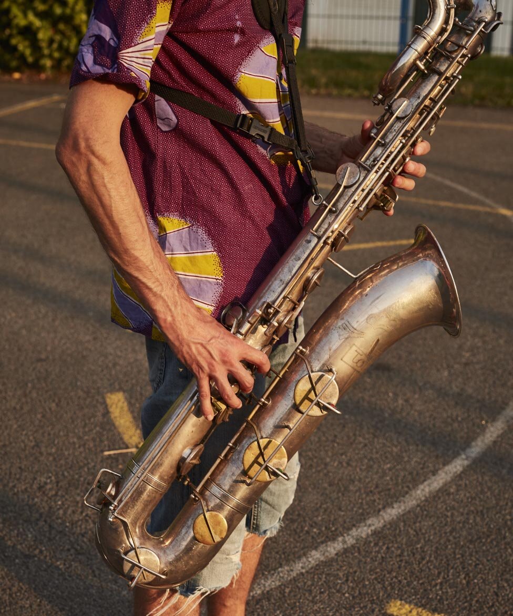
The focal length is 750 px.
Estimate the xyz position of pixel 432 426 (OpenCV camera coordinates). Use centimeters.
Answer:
(94, 63, 402)

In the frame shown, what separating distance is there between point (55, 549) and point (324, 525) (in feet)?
3.84

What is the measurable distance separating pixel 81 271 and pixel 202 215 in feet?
13.2

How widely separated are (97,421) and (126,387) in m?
0.36

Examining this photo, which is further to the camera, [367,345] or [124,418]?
[124,418]

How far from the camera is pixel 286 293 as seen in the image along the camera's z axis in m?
2.06

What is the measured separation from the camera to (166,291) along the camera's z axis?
70.9 inches

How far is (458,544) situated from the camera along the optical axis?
325 centimetres

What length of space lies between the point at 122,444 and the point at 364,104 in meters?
9.07

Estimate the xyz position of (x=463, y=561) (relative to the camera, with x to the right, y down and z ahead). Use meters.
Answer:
(0.87, 1.06, 3.15)

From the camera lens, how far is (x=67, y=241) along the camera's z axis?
637 centimetres

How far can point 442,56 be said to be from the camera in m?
2.32

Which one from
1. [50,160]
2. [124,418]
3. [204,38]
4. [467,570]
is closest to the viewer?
[204,38]

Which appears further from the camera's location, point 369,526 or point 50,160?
point 50,160

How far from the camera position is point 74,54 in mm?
13203

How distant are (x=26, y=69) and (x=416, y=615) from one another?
12.9m

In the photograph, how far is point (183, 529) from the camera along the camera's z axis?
82.1 inches

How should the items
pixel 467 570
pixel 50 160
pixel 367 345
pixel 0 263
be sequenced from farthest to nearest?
pixel 50 160
pixel 0 263
pixel 467 570
pixel 367 345

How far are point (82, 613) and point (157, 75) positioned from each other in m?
2.11

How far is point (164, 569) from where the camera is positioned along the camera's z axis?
2.08m

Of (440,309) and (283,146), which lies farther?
(440,309)

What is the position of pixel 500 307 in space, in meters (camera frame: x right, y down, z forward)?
(1.71, 0.00, 5.26)

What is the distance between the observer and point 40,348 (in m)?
4.75
